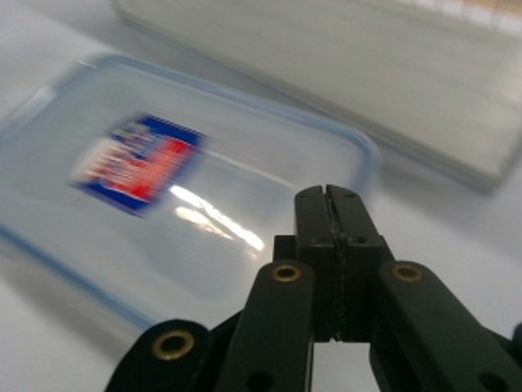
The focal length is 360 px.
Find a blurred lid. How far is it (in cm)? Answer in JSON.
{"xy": [162, 188], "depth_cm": 24.5}
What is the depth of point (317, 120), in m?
0.270
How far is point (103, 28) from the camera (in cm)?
36.4
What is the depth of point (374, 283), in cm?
7.5
